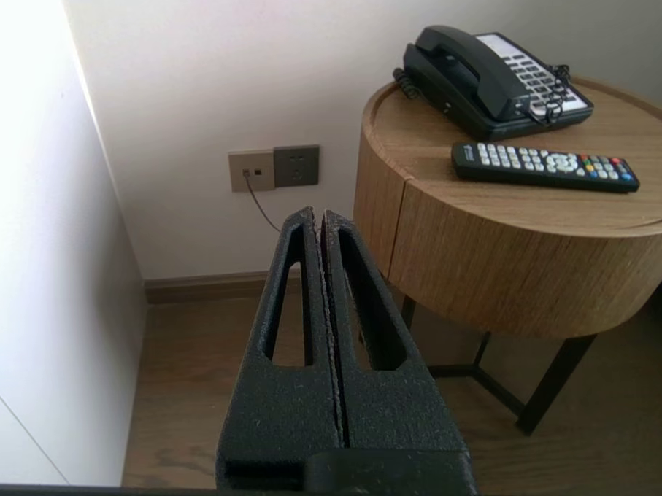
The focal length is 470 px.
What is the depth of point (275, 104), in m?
0.823
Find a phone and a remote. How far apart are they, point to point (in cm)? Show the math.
Phone: pixel (507, 95), depth ~ 52.8 cm
Remote: pixel (498, 163), depth ~ 49.4 cm
Difference across the image ~ 8.6 cm
Depth difference = 52.8 - 49.4 = 3.4 cm
Total distance = sqrt(difference across the image**2 + depth difference**2) = sqrt(8.6**2 + 3.4**2) = 9.2 cm
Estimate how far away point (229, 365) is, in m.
0.991
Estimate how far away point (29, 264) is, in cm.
56.7
